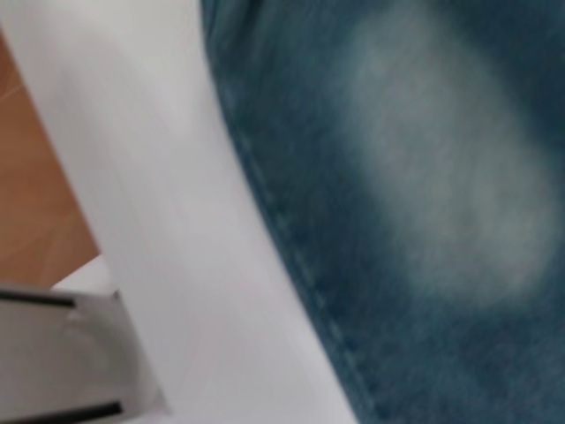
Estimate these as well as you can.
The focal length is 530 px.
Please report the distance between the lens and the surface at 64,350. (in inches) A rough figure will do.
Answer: 24
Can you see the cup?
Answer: No.
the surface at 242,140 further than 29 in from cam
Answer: No.
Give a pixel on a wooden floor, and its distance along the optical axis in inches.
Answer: 35,203, 50 in
